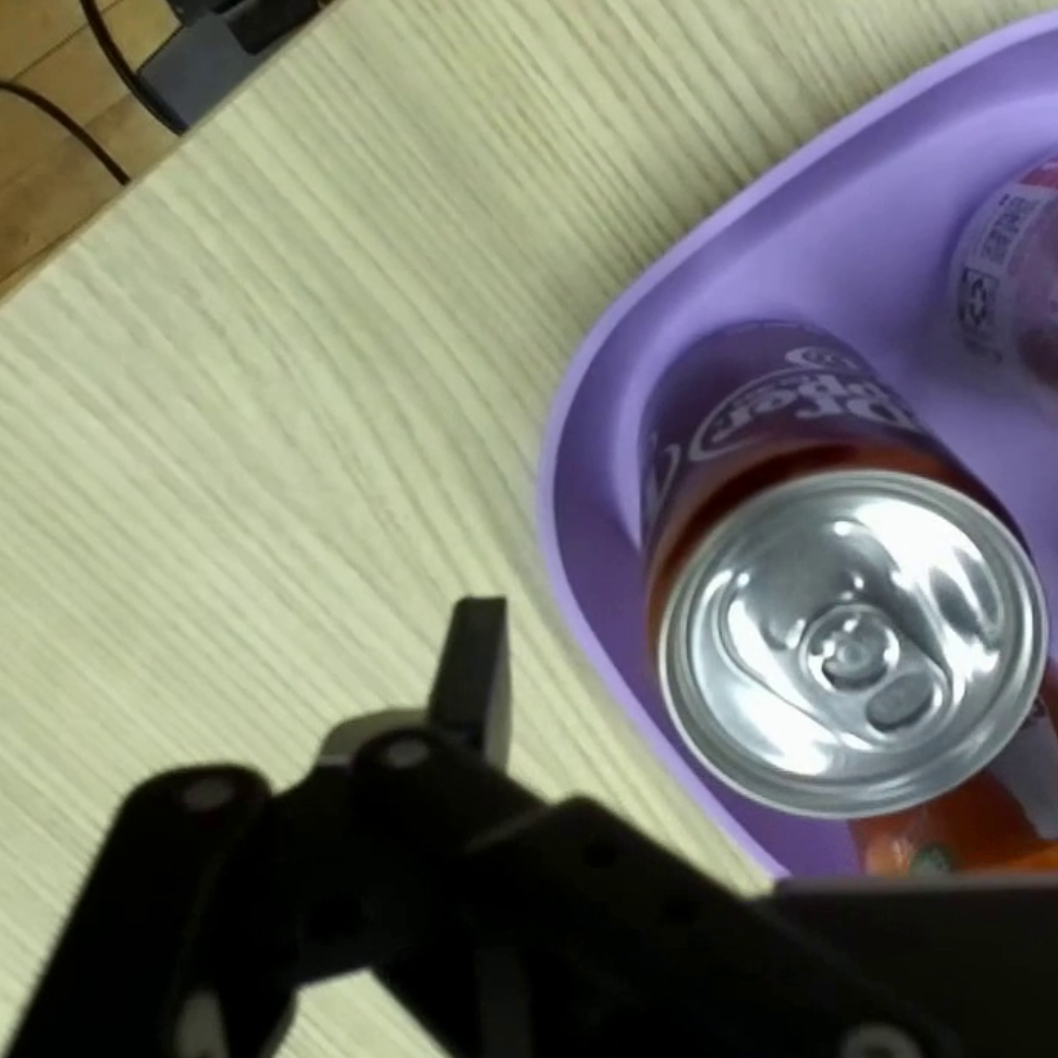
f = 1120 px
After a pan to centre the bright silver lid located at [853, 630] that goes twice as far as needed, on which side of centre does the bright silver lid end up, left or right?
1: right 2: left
2
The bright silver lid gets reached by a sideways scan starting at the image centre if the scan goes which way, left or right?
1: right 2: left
1
